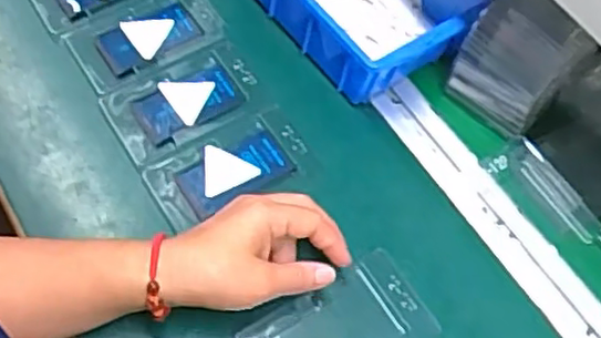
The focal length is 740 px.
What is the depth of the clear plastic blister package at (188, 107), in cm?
61.1
